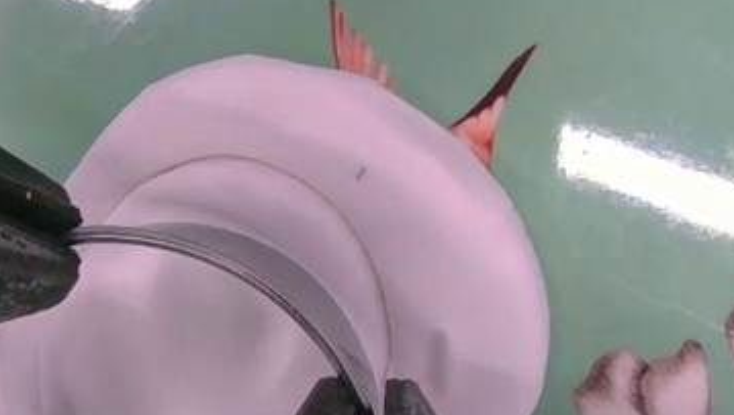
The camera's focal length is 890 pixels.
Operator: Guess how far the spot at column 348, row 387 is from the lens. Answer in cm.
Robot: 14.1cm
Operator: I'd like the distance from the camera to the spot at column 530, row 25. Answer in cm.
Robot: 16.8cm
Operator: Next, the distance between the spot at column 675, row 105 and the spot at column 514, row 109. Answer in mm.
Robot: 30mm
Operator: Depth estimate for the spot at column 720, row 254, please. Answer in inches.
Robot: 6.6in
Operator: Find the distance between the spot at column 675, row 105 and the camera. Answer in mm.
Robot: 166mm
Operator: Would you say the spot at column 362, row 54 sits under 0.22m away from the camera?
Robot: yes
